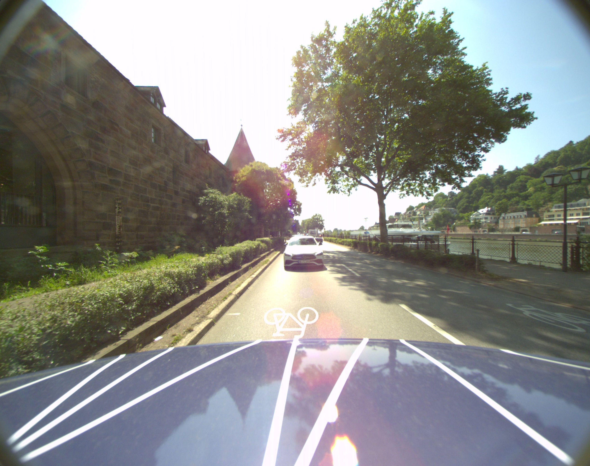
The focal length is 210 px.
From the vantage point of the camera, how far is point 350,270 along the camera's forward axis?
909cm

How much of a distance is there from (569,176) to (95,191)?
1831cm

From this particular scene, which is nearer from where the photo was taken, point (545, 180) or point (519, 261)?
point (545, 180)

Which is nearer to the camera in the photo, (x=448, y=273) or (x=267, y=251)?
(x=448, y=273)

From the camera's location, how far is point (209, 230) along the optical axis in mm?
20546

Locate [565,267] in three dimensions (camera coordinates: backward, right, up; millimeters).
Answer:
(-7710, 10008, -1198)

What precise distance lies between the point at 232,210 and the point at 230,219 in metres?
0.94

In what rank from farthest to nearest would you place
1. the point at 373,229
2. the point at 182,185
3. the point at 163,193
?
the point at 373,229, the point at 182,185, the point at 163,193

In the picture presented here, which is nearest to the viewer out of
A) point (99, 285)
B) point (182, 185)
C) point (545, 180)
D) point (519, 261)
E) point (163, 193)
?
point (99, 285)

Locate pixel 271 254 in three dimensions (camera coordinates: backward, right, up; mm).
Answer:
(-15132, -1797, -1416)

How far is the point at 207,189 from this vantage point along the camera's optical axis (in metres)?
20.2

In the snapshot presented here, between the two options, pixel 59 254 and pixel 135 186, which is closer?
pixel 59 254

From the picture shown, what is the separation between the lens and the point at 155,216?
12464mm

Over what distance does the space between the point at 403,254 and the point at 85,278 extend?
1382 centimetres

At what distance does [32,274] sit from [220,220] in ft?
32.1

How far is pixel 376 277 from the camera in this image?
25.6ft

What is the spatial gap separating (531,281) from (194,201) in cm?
1994

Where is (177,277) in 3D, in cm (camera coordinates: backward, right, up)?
(-423, -242, -86)

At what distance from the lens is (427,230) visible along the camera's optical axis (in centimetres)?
3757

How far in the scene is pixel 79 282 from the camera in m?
5.70

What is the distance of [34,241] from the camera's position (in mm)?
7188

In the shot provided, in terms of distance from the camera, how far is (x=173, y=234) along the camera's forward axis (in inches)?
547

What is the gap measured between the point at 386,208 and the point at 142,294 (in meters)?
20.0
